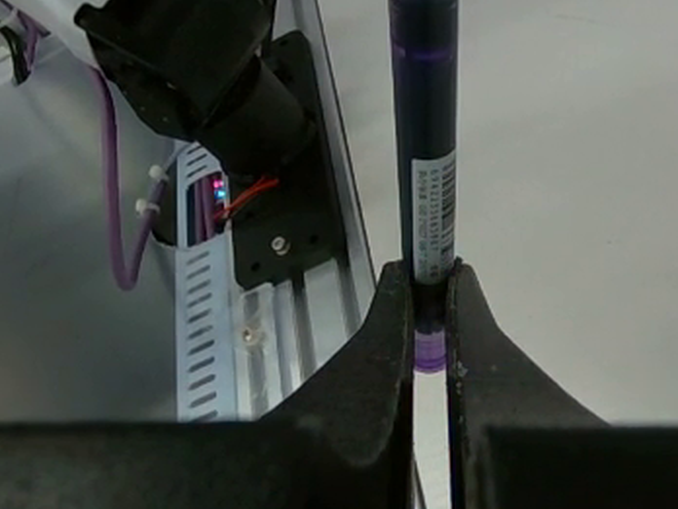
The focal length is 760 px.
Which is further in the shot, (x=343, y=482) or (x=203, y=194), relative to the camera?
(x=203, y=194)

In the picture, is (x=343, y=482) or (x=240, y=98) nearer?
(x=343, y=482)

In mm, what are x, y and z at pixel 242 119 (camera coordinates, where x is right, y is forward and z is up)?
(-55, 445, 78)

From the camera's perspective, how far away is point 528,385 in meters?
0.090

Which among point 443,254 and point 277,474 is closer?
point 277,474

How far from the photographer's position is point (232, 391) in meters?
0.436

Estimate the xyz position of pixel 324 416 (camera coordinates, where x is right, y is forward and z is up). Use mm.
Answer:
(-1, 83, -17)

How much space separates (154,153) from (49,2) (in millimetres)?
199

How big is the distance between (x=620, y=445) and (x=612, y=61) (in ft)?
1.362

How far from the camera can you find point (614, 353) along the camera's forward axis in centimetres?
33.3

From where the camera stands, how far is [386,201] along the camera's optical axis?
44.5 centimetres

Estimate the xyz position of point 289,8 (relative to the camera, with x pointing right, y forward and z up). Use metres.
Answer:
(-0.038, 0.581, 0.189)

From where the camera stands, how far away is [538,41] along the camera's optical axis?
0.442 m

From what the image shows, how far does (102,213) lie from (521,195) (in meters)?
0.320

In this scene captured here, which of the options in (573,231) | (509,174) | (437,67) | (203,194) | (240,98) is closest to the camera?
(437,67)

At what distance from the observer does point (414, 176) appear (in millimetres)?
119

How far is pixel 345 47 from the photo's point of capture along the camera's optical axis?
530 millimetres

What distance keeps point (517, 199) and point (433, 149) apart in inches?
11.57

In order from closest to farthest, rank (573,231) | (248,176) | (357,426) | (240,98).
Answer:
1. (357,426)
2. (573,231)
3. (240,98)
4. (248,176)

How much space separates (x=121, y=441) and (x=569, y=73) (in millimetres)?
422

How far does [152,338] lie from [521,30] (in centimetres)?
29.5

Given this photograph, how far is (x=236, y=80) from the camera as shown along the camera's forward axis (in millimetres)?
431

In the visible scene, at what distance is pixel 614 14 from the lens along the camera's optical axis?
16.58 inches
